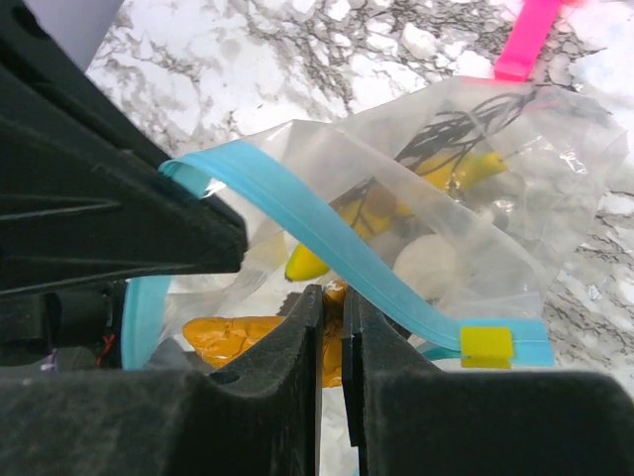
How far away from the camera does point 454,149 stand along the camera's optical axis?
312 mm

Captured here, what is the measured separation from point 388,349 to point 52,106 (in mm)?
97

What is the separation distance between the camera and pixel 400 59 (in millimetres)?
360

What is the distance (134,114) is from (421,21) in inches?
13.46

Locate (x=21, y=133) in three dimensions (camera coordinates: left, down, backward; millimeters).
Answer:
(66, -24, -103)

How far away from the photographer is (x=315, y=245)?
111mm

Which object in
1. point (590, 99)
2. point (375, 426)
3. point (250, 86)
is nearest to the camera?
point (375, 426)

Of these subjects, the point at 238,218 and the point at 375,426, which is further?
the point at 238,218

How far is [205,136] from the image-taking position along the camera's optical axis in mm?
458

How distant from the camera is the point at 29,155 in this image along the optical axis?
0.107m

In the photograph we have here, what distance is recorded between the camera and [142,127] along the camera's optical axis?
19.97 inches

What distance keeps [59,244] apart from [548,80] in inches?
12.62

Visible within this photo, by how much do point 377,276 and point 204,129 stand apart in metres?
0.386

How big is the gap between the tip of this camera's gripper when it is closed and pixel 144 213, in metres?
0.067

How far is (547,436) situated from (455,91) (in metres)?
0.327

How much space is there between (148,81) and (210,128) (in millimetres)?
120

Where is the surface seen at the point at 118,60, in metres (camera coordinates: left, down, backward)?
(0.238, -0.214, -0.542)

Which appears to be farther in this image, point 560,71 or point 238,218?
point 560,71

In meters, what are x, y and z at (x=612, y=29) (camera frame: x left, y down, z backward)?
(-0.209, -0.148, -0.283)

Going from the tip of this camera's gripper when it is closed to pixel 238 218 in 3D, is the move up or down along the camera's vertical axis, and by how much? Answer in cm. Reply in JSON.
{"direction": "up", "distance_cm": 2.5}

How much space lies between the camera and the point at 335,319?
120mm

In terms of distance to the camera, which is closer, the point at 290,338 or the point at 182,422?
the point at 182,422

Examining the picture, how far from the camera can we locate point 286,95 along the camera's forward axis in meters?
0.414

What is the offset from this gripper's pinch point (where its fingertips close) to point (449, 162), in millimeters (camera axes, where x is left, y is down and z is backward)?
(-90, -75, -160)

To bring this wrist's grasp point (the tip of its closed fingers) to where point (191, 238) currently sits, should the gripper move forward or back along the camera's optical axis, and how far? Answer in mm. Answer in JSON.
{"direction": "back", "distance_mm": 26}

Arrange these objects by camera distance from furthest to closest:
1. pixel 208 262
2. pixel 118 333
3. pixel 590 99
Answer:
pixel 118 333
pixel 590 99
pixel 208 262

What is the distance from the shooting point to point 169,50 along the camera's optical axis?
49.9 cm
